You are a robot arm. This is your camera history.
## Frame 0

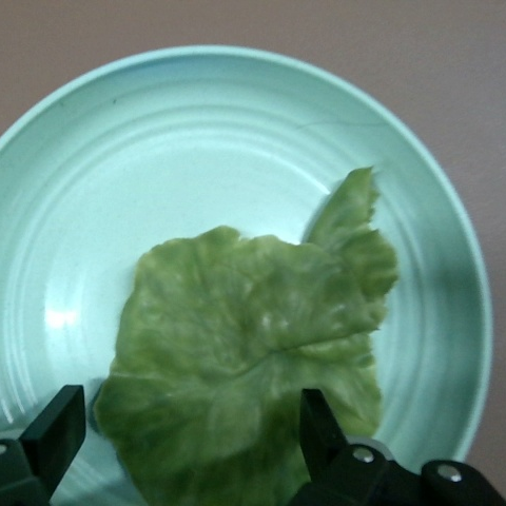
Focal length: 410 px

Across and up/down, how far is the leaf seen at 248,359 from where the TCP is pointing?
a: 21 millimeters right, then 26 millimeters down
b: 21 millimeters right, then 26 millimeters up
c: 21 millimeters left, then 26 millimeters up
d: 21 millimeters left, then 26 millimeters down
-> b: 21 millimeters right, then 26 millimeters up
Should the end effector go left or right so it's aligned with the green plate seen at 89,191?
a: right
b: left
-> b: left
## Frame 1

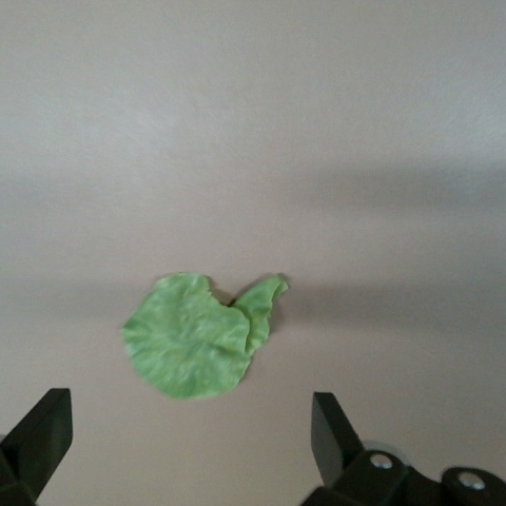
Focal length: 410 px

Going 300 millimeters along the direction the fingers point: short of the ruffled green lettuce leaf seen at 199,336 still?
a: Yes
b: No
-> b: No
